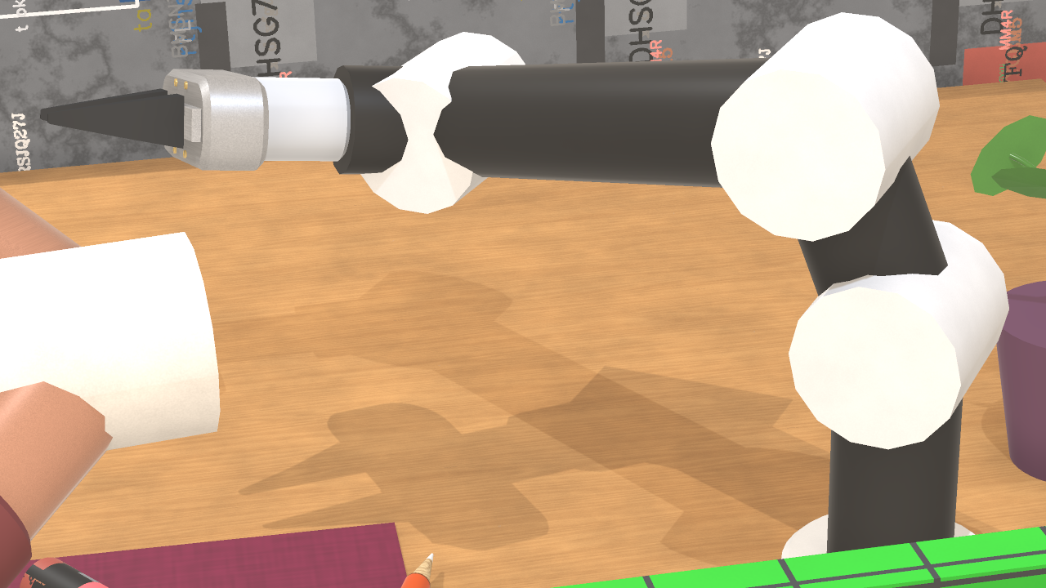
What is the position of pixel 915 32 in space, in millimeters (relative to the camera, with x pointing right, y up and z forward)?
(351, 234, 2055)

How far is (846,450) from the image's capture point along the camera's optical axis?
122.8cm

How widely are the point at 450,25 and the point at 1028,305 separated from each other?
2.303 ft

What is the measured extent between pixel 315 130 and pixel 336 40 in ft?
1.718

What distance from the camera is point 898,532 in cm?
123.1

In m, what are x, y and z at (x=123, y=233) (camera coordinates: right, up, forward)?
(-0.315, 0.047, 1.815)

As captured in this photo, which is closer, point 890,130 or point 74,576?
point 890,130

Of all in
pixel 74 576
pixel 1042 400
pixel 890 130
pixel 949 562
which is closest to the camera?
pixel 949 562

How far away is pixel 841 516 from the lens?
1.246 m

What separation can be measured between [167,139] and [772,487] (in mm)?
429

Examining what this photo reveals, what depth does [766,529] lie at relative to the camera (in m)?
1.375

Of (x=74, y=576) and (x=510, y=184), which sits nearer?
(x=74, y=576)

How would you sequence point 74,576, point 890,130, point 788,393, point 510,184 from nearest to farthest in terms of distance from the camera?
1. point 890,130
2. point 74,576
3. point 788,393
4. point 510,184

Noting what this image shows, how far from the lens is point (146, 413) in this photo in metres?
0.804

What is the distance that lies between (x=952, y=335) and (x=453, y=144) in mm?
394

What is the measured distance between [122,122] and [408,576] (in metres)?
0.333

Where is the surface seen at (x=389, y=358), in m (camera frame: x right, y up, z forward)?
(-0.093, -0.045, 1.599)

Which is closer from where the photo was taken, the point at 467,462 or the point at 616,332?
the point at 467,462

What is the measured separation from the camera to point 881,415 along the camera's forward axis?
118.7 cm

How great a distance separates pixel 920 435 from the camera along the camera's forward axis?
3.878 ft

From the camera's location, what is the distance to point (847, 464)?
4.035 feet

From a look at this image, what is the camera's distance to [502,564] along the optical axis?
1346mm

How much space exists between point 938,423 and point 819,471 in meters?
0.269
